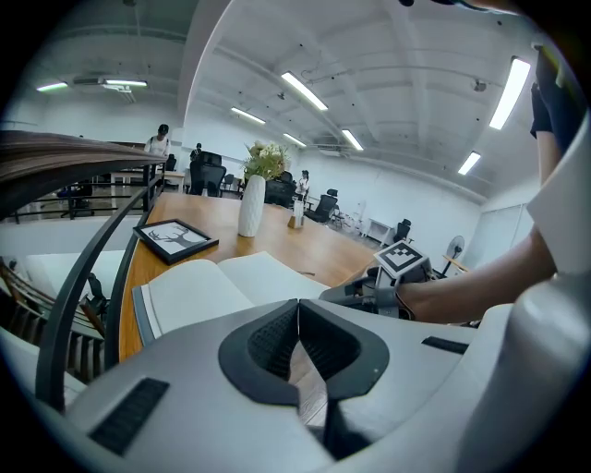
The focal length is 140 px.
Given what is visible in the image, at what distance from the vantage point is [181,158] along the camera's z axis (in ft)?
11.38

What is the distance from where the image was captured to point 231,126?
4.03 metres

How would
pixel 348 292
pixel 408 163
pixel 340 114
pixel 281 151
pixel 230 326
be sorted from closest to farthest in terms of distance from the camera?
pixel 230 326 < pixel 348 292 < pixel 281 151 < pixel 340 114 < pixel 408 163

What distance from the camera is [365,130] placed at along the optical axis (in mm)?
3767

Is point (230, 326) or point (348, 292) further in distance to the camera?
point (348, 292)

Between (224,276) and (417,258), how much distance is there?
1.090 feet

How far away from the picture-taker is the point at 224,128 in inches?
155.37

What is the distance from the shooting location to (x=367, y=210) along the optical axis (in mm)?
4987

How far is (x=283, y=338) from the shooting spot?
8.4 centimetres

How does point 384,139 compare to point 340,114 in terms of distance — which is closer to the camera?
point 340,114

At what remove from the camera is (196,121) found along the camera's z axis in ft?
10.59

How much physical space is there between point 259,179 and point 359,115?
4.62 metres

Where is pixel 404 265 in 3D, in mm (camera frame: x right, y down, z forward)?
(161, 47, 175)

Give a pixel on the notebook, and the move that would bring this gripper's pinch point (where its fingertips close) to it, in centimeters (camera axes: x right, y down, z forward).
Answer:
[208, 288], offset (-15.8, 3.9, 9.6)

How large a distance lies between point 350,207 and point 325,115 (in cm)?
344.1

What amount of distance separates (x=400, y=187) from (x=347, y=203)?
83.21 inches

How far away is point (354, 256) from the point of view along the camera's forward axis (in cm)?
60.4

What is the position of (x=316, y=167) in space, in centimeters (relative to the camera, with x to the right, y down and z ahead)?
(89.2, -305.8, 600.7)
